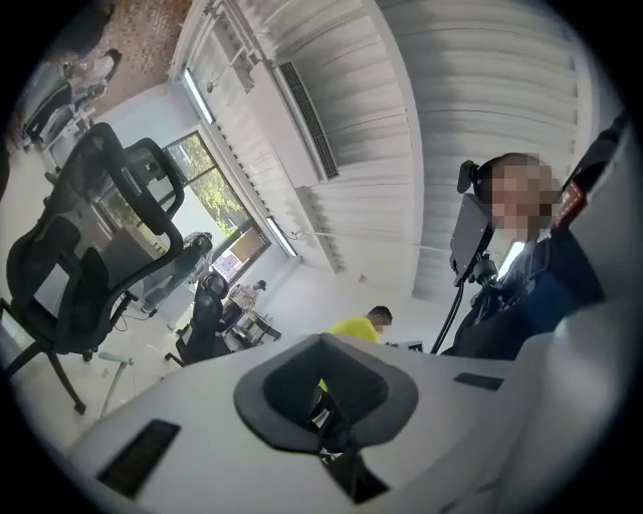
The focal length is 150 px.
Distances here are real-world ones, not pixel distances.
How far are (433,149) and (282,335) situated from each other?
226.74 inches

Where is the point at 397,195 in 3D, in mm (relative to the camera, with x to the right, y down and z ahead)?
(1285, -1071, 2394)

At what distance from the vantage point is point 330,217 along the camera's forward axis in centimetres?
383.7

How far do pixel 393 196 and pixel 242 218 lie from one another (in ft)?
16.746

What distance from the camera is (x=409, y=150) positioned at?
68.45 inches

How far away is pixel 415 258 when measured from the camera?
2.889 m

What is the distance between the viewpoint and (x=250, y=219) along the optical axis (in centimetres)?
543.7

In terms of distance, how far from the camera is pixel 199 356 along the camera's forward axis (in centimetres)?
110.2

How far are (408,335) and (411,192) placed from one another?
3.583 m

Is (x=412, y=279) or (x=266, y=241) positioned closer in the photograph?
(x=412, y=279)

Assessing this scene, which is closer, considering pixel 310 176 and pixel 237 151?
pixel 310 176

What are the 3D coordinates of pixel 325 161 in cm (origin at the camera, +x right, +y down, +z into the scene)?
(1.9, -152.9, 219.3)

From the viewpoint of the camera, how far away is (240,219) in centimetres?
515.6

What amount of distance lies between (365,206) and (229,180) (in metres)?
4.565

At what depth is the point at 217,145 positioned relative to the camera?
11.067 ft

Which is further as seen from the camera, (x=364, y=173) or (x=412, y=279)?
(x=412, y=279)

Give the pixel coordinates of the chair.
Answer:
(74, 261)

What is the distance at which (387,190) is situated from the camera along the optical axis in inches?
96.12
